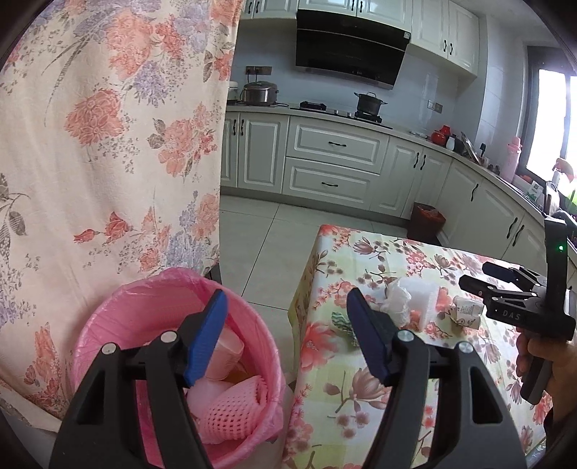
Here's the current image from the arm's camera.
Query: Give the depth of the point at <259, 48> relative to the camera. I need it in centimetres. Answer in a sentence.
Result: The distance between the lens and the point at <259, 48> is 152.0 centimetres.
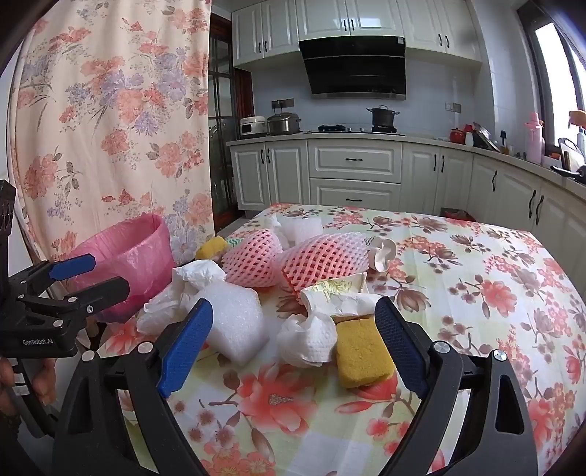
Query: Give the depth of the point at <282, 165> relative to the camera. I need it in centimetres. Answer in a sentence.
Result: The distance between the lens and the point at <282, 165> is 182.6 centimetres.
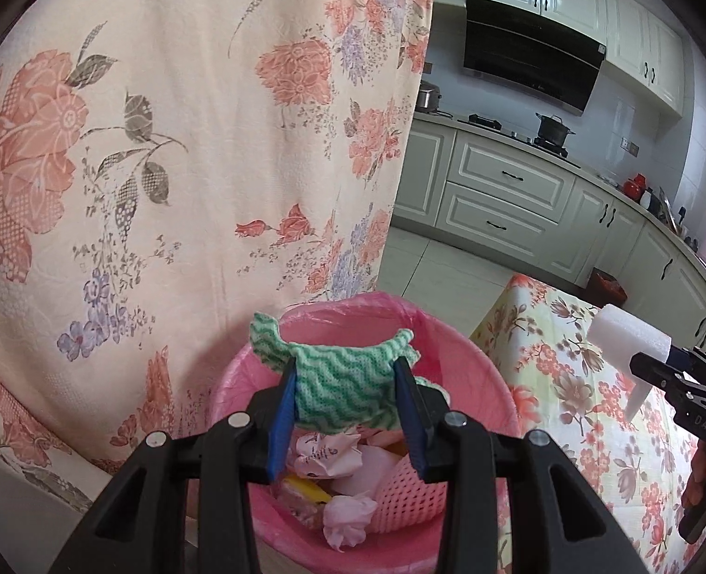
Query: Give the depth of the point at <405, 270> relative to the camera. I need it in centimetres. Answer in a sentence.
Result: The distance between the lens and the point at <405, 270> is 152.1 centimetres.
